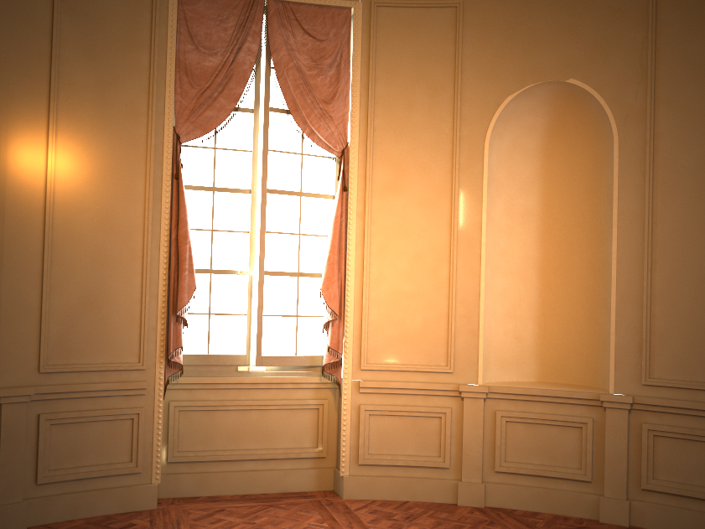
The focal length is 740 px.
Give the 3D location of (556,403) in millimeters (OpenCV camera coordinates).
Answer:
(1473, 1006, 5330)

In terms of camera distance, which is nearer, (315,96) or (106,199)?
(106,199)

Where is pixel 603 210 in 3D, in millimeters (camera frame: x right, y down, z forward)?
(1875, -406, 5524)

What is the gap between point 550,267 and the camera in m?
5.84

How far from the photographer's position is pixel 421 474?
5546mm

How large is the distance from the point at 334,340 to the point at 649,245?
7.63 feet

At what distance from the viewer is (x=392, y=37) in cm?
572

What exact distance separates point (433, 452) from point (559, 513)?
3.24 feet

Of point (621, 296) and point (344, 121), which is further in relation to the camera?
point (344, 121)

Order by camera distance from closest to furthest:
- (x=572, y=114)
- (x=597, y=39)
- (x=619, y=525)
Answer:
(x=619, y=525) < (x=597, y=39) < (x=572, y=114)

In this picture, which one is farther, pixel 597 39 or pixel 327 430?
pixel 327 430

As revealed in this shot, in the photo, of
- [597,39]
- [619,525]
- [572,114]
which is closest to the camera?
[619,525]

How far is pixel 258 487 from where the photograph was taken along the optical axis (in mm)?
5617

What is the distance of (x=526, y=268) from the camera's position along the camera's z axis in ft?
19.2

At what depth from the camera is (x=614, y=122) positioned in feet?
17.3

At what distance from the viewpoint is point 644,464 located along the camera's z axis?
5002mm

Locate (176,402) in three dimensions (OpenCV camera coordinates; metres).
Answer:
(-1.30, 1.02, 5.48)

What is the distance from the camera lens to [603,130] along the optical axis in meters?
5.52

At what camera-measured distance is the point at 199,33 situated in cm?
542

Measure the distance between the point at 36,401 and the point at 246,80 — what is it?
267 cm

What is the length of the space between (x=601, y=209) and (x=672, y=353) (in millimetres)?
1208

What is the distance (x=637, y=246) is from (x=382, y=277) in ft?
6.02

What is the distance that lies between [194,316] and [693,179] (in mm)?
3645
